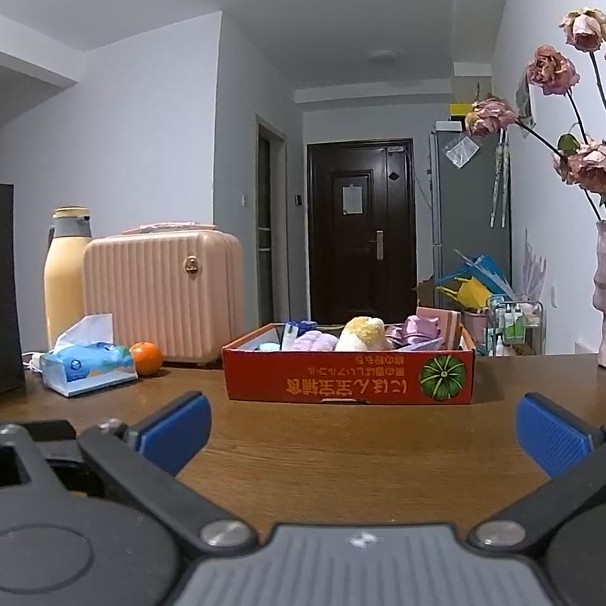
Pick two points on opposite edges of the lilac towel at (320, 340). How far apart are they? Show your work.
Real size ≈ 6.2 cm
Opposite edges: (294, 340), (337, 341)
Size in the image = sqrt((337 - 294)^2 + (341 - 340)^2) = 43 px
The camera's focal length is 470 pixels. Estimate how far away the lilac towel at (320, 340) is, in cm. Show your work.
Distance from the camera = focal length * real size / size in the image = 470 * 6.2 / 43 = 67.8 cm
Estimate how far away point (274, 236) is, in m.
4.520
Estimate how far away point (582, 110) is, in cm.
146.6
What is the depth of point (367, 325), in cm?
67.5
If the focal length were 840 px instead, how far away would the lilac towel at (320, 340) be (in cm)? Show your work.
Distance from the camera = focal length * real size / size in the image = 840 * 6.2 / 43 = 121.1 cm
